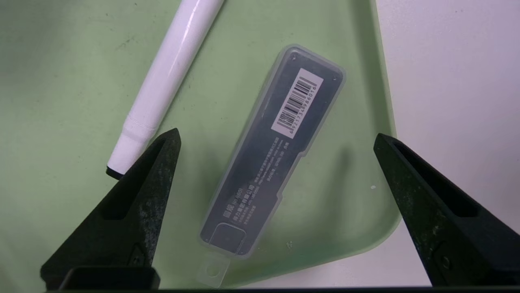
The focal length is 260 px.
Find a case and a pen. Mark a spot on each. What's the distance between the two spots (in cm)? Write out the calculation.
Case: pixel (243, 183), depth ≈ 14.7 cm
Pen: pixel (162, 77), depth ≈ 12.9 cm
Offset in the image plane ≈ 6.7 cm
Depth offset = 14.7 - 12.9 = 1.8 cm
Distance = √(offset in the image plane² + depth offset²) = √(6.7² + 1.8²) = 6.9 cm
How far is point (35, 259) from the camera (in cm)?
18.0
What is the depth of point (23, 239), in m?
0.18
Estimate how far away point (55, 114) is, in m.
0.15
